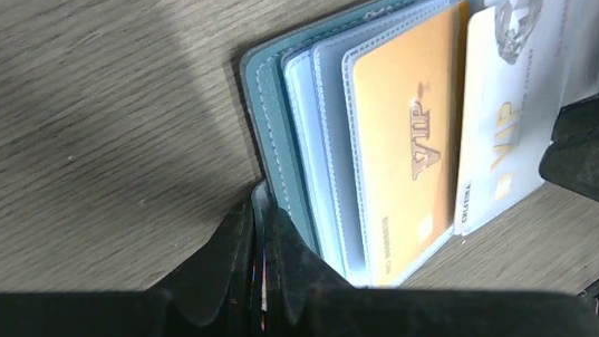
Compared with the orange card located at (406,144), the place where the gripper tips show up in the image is lower.
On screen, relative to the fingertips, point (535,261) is lower.
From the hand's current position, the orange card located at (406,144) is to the right.
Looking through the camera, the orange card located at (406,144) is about 15 centimetres away.
